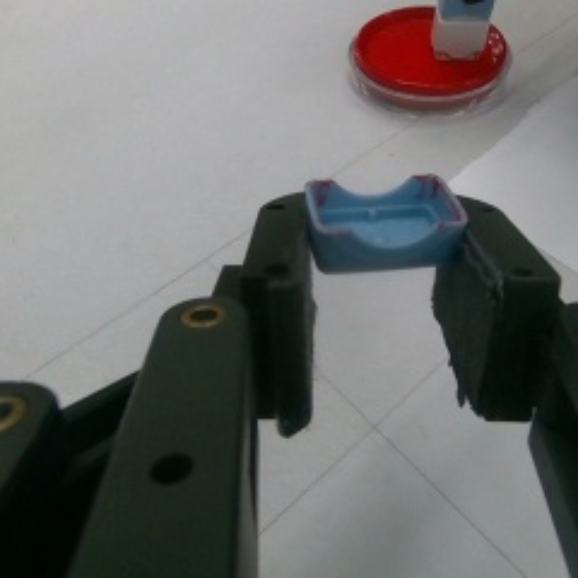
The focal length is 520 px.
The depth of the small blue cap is 11.2cm.
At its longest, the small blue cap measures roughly 3.1cm.
